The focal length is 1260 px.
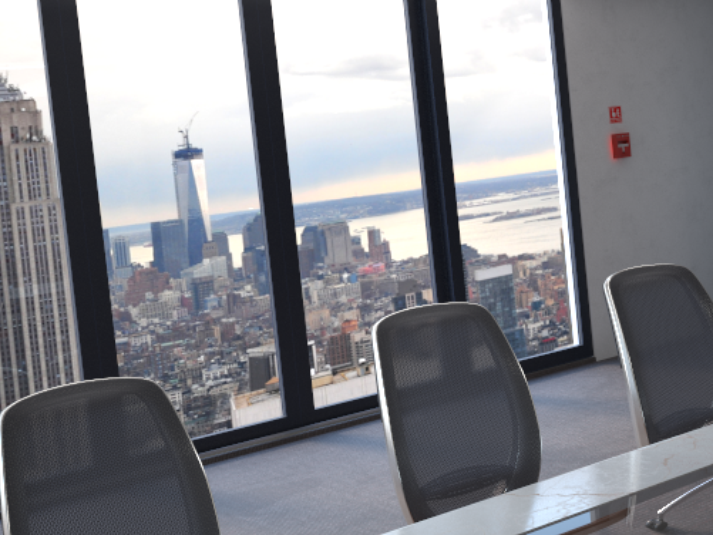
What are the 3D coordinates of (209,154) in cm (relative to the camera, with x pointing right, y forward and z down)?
(-81, 706, -63)

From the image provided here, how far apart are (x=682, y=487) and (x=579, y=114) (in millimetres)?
5651

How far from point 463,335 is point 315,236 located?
384cm

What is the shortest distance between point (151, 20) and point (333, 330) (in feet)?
6.81

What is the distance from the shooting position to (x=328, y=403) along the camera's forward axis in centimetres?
752

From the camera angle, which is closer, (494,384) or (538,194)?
(494,384)

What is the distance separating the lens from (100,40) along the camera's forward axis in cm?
669

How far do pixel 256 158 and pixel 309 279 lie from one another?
778 millimetres

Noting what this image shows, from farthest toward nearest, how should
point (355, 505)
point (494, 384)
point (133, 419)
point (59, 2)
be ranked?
point (59, 2) > point (355, 505) > point (494, 384) > point (133, 419)

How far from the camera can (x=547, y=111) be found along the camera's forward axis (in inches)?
328

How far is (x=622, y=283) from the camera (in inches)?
156

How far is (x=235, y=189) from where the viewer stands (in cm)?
715

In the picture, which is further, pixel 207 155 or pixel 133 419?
pixel 207 155

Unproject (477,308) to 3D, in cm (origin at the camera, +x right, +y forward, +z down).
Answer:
(36, 373, 12)

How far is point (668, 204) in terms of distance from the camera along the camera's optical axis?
8.94 metres

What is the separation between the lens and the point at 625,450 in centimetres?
625

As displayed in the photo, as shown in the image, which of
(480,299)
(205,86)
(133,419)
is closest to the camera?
(133,419)

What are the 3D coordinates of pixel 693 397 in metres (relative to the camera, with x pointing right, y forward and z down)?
(1.06, 3.94, 0.41)

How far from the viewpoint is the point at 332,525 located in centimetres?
563

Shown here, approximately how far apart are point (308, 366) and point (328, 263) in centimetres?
61

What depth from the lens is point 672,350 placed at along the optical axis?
3930mm

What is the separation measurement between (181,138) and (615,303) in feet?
11.9

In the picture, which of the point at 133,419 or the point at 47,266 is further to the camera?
the point at 47,266
